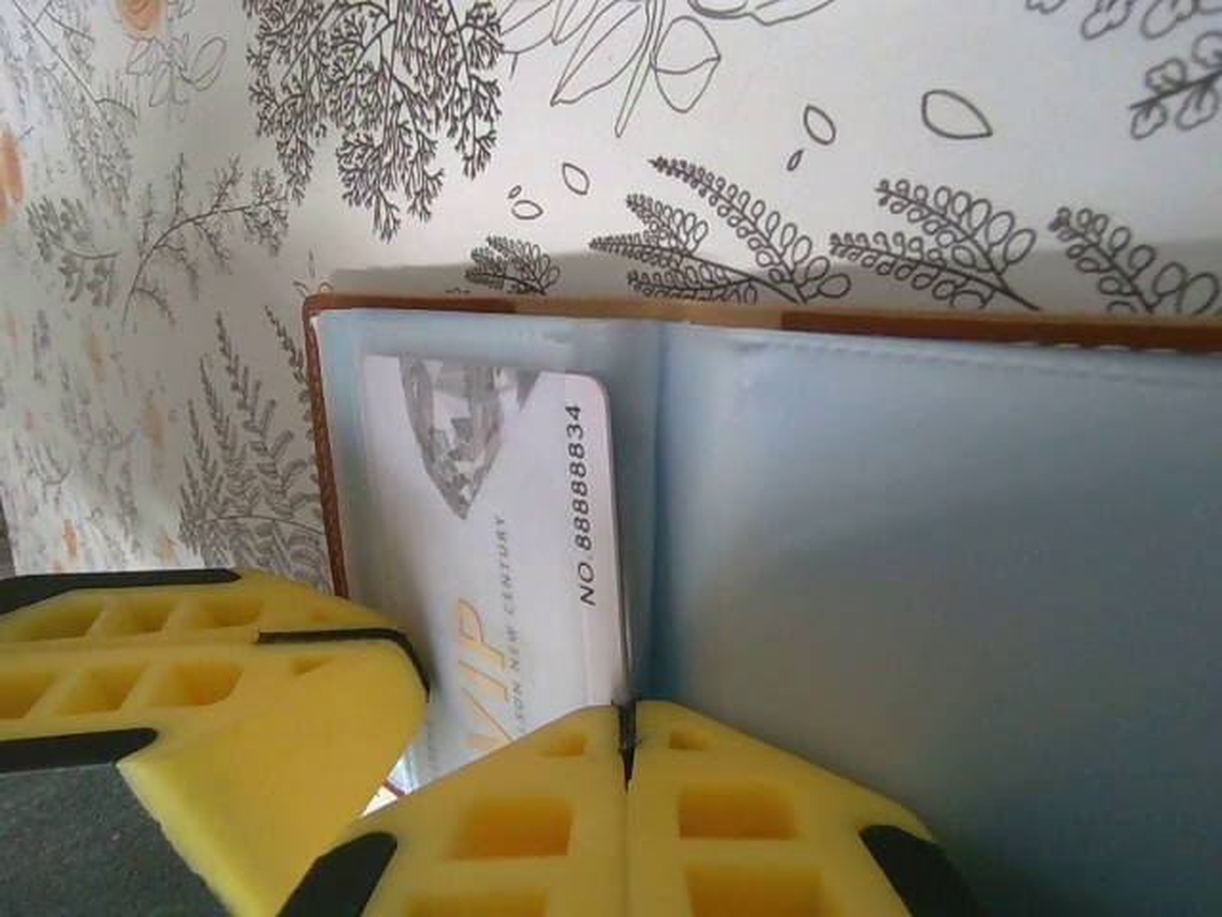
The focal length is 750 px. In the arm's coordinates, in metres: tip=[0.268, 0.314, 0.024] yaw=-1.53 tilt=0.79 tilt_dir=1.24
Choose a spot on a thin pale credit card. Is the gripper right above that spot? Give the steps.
Thin pale credit card: pixel (489, 457)
Where the gripper would land: (681, 709)
Offset right in the picture ≈ -0.022 m
Offset up in the picture ≈ 0.034 m
Picture right, in the arm's axes = (cos(yaw), sin(yaw)) = (cos(-1.53), sin(-1.53)) = (0.041, -0.999)
Picture up, in the arm's axes = (-sin(yaw), cos(yaw)) = (0.999, 0.041)
Move = offset right · picture right + offset up · picture up = -0.022 · (0.041, -0.999) + 0.034 · (0.999, 0.041) = (0.033, 0.023) m
Goal = tip + move = (0.268, 0.314) + (0.033, 0.023) = (0.301, 0.337) m
Length of the move = √(0.033² + 0.023²) = 0.040 m
Lined up (within 0.02 m)? 0.040 ≥ 0.02, so no
